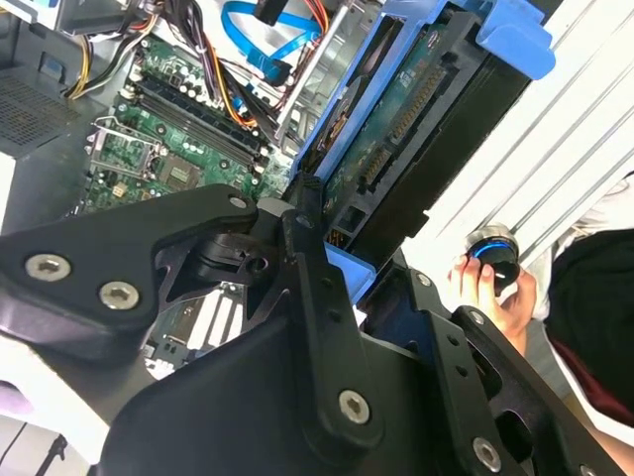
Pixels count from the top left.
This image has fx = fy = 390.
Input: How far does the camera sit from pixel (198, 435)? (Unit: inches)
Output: 2.2 in
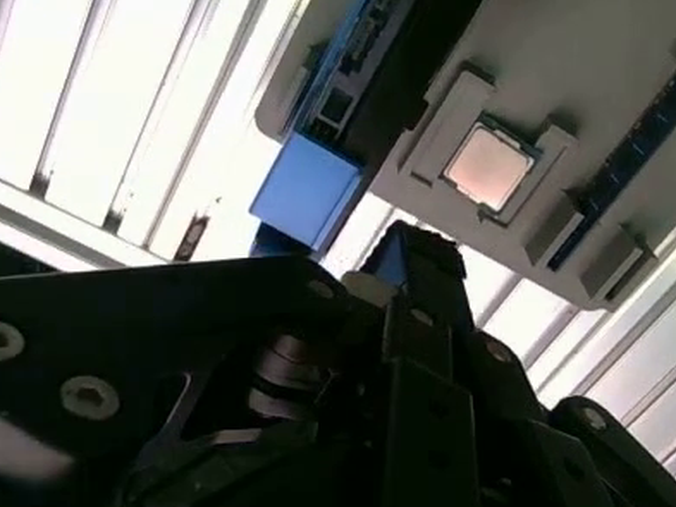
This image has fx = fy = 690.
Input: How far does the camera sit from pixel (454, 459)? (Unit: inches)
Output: 3.2 in
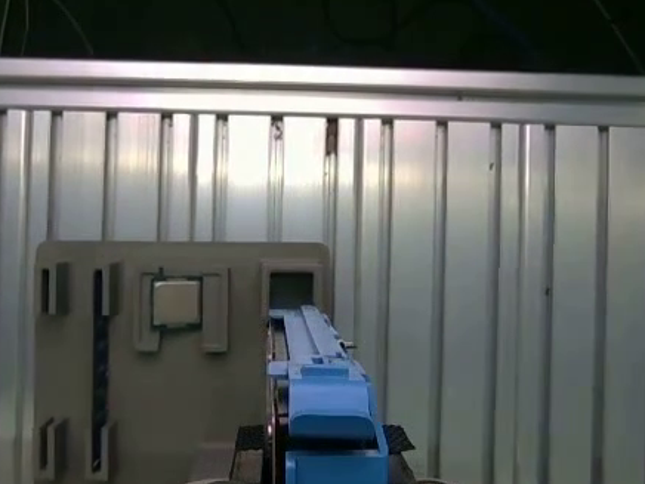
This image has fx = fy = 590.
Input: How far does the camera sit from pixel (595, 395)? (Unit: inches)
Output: 17.7 in
